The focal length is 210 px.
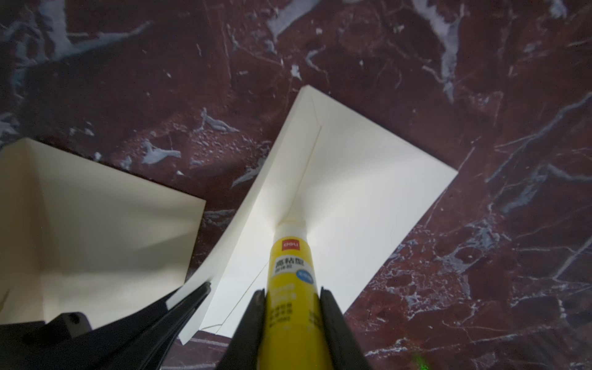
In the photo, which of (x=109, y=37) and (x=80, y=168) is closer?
(x=109, y=37)

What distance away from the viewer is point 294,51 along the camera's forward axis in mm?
113

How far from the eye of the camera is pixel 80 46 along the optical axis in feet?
0.365

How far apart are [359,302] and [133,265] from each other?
193 mm

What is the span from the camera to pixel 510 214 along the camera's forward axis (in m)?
0.154

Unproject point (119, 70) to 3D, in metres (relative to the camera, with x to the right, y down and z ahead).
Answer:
(-0.096, -0.058, 0.116)

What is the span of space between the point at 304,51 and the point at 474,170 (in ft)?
0.440

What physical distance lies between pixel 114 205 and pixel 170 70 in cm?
9.8

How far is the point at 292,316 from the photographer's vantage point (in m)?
0.074

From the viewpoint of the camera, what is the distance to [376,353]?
218 millimetres

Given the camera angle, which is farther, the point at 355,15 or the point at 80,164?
the point at 80,164

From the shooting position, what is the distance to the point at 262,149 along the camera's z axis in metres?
0.134

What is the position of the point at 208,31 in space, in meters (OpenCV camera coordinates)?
(-0.044, -0.074, 0.110)

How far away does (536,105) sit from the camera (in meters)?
0.125

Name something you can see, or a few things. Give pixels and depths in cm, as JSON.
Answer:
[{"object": "glue stick", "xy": [290, 265], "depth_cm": 10.0}, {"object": "flimsy envelope", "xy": [368, 192], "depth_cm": 14.5}]

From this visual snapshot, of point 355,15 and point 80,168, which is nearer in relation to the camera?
point 355,15

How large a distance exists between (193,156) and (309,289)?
0.103 m

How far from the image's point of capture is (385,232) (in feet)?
0.519
